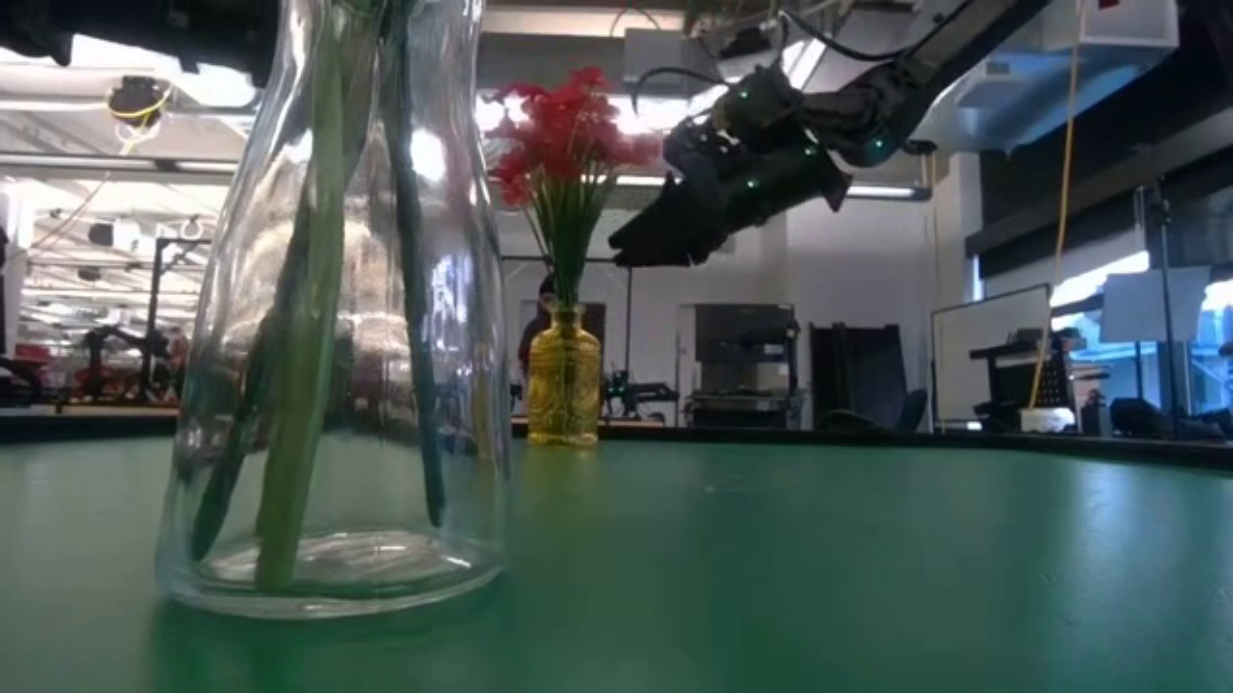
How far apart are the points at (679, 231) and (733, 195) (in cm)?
6.8
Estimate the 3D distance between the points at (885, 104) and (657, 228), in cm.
21.0
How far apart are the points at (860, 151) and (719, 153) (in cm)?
12.0
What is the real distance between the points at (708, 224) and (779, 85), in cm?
19.4
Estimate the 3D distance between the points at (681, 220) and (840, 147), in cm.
15.6
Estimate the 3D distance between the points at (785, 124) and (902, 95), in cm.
10.5
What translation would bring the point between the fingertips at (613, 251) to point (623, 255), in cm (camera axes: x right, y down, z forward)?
0.9, -0.1, 3.4
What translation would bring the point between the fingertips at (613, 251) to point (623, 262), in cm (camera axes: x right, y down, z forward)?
0.9, 0.6, 3.3
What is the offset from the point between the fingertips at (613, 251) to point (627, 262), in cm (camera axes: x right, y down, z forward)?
1.3, 0.6, 3.3
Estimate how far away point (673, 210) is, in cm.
53.9
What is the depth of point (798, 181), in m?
0.559
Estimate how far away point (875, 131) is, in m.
0.519
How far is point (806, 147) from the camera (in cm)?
56.0
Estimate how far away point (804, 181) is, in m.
0.560
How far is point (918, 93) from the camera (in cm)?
51.3
